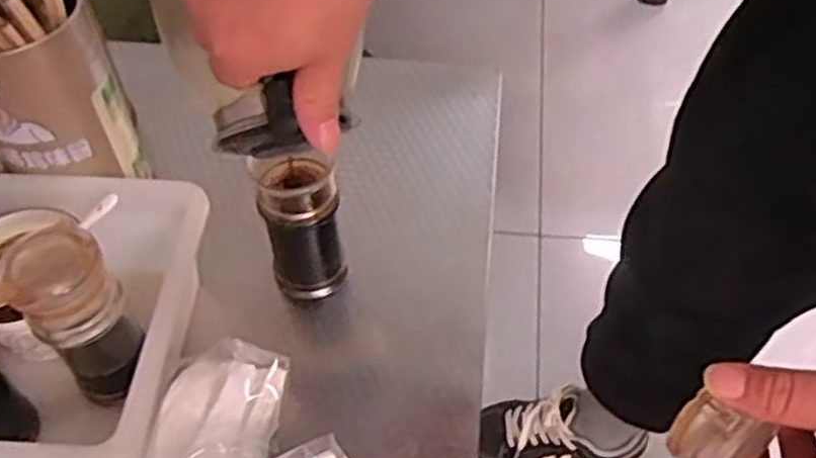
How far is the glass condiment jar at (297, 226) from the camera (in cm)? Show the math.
Edges: (287, 154), (317, 301)
Physical size ~ 10.9 cm
Apparent size = sqrt((317 - 287)**2 + (301 - 154)**2) = 150 px
Focal length ~ 800 px
Distance = focal length * physical size / apparent size = 800 * 10.9 / 150 = 58.1 cm
